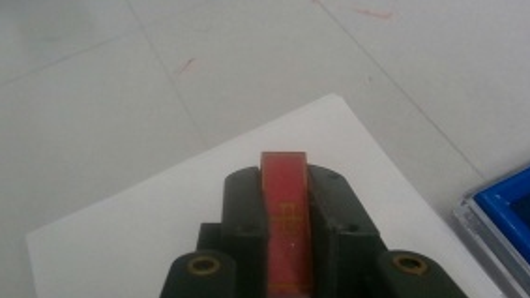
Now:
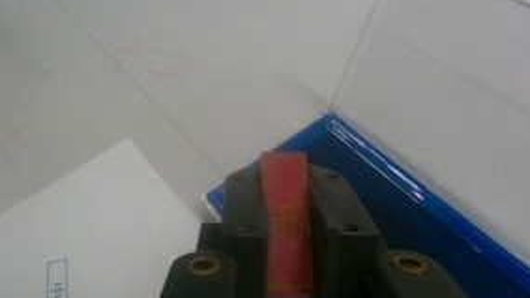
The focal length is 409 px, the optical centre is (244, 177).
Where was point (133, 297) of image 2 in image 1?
out of view
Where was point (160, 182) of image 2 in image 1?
[385, 161]
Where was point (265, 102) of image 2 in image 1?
[523, 74]
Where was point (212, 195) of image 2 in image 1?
[488, 198]
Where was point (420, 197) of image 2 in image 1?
out of view
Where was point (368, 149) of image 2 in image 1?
out of view
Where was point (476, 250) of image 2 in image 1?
out of view
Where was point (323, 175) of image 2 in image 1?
on the gripper
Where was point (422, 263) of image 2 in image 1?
on the gripper
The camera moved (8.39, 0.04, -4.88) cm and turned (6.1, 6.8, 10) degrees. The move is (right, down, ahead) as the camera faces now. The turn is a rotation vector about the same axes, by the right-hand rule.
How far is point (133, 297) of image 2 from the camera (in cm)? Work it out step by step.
In image 1: out of view, so can't triangulate
Depth by eye ≈ 18.7 cm
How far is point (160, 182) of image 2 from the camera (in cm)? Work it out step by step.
In image 1: (385, 161)
Lens distortion: small
Without the rotation = (385, 161) rotated by (-6.1, -6.8, -10) degrees = (332, 185)
Parallax in x = 332 - 160 = 172 px
Pixels from centre = 332 - 244 = 88 px
Depth = (focal length × move right - pixels from centre × move ahead) / parallax = (409 × 8.39 - 88 × (-4.88)) / 172 = (3431.51 - (-429.44)) / 172 = 3860.95 / 172 = 22.4 cm
